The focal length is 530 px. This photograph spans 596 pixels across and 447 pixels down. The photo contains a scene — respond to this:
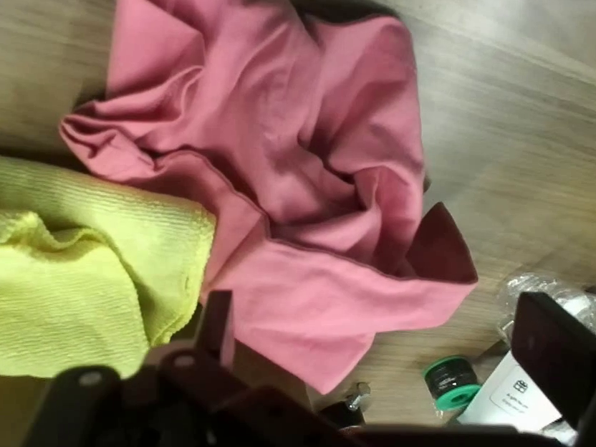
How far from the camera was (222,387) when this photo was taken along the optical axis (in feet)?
0.340

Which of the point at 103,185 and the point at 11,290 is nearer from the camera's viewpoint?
the point at 103,185

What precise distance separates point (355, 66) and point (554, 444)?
18.0 cm

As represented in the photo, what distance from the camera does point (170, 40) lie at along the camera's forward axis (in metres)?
0.201

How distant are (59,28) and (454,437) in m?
0.196

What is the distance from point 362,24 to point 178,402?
172 millimetres

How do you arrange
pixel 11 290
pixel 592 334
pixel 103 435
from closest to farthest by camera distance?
pixel 103 435
pixel 592 334
pixel 11 290

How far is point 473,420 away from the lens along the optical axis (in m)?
0.516

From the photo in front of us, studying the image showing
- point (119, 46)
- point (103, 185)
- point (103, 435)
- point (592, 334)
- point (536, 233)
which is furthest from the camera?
point (536, 233)

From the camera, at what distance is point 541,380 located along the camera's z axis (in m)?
0.146

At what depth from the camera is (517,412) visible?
49.7 cm

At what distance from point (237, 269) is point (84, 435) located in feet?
0.517

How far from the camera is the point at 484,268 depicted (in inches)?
16.12

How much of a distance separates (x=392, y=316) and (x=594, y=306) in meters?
0.281

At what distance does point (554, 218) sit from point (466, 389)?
202 mm

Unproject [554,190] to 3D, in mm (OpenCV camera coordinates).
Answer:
(171, -22, 359)

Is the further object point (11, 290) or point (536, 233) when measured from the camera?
point (536, 233)

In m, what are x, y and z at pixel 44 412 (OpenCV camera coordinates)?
(-0.047, 0.035, 0.094)

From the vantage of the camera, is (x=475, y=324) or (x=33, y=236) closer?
(x=33, y=236)

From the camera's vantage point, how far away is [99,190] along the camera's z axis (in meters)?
0.228

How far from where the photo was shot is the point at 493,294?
44.4 cm

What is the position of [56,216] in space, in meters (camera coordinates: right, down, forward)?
(-0.107, -0.003, 0.229)

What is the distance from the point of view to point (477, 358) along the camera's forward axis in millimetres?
530
